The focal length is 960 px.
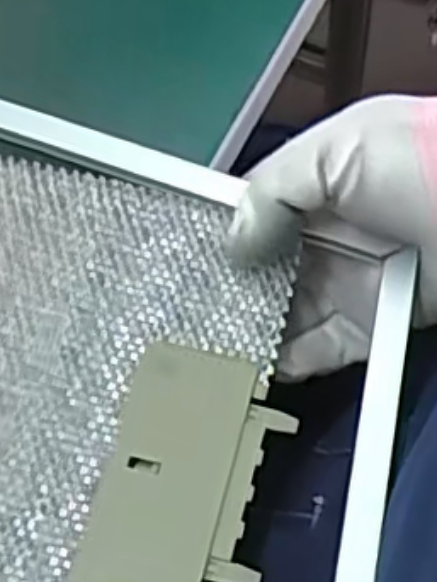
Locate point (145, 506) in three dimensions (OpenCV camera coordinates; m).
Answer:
(-0.023, 0.069, 0.313)

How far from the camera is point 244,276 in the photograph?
13.68 inches

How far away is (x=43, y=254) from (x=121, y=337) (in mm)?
44

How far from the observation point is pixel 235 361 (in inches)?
13.13

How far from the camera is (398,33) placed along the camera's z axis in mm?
1265

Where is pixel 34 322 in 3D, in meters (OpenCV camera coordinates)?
(-0.065, 0.011, 0.345)

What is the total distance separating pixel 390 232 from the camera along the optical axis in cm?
32.7

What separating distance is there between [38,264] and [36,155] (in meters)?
0.044

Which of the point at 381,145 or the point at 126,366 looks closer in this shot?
the point at 381,145

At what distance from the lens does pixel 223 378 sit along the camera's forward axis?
330 millimetres

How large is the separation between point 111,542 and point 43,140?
0.152 meters

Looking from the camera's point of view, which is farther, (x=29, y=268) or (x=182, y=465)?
(x=29, y=268)

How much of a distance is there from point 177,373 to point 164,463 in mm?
31

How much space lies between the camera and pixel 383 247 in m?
0.335

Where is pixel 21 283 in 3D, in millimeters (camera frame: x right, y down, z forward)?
(-71, -3, 351)

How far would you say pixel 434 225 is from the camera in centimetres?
31.4

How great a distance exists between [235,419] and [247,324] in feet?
0.120

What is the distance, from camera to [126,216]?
0.357 meters

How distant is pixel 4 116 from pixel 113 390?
117 mm

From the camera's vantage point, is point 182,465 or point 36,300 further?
point 36,300

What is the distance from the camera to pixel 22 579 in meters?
0.309
